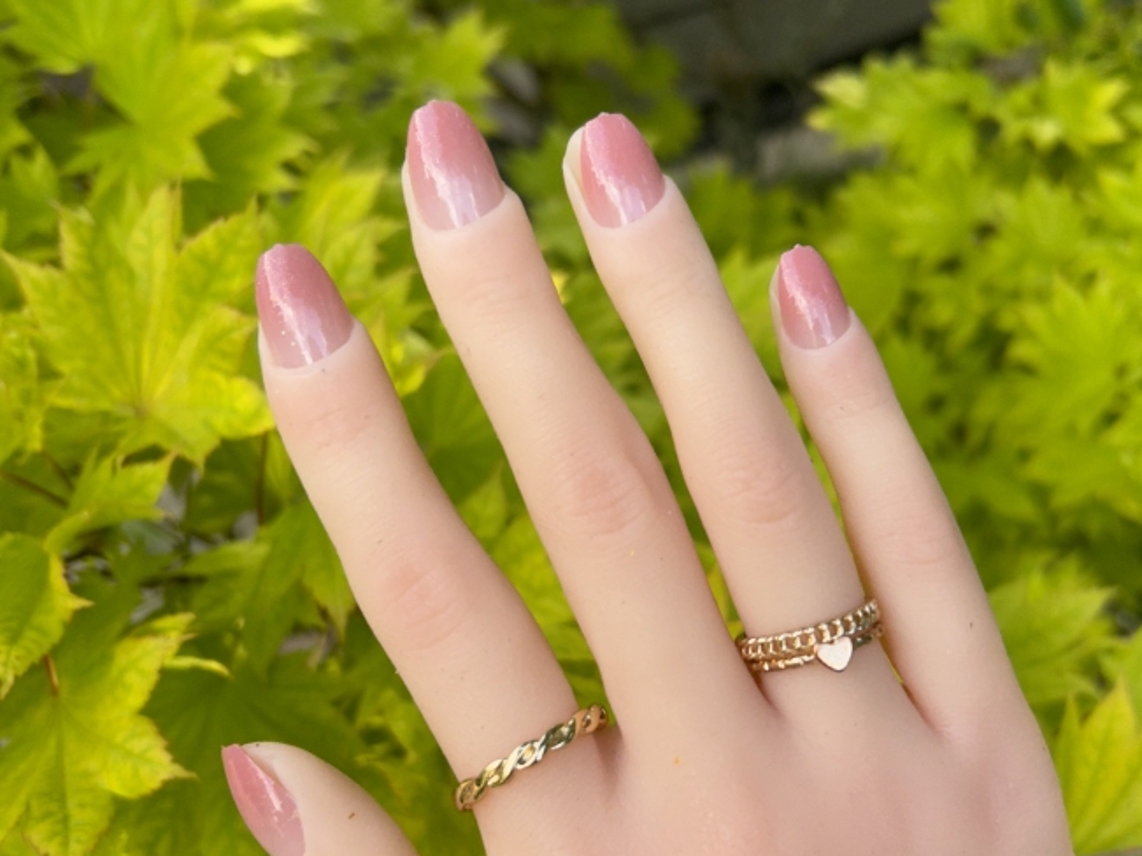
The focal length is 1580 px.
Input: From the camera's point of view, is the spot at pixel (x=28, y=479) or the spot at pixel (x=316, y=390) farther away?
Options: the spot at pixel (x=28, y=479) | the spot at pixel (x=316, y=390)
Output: the spot at pixel (x=28, y=479)
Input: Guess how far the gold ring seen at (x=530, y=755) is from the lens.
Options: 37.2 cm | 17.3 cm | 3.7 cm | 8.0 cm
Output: 17.3 cm
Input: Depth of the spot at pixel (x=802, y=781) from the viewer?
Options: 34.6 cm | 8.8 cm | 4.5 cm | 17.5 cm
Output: 17.5 cm
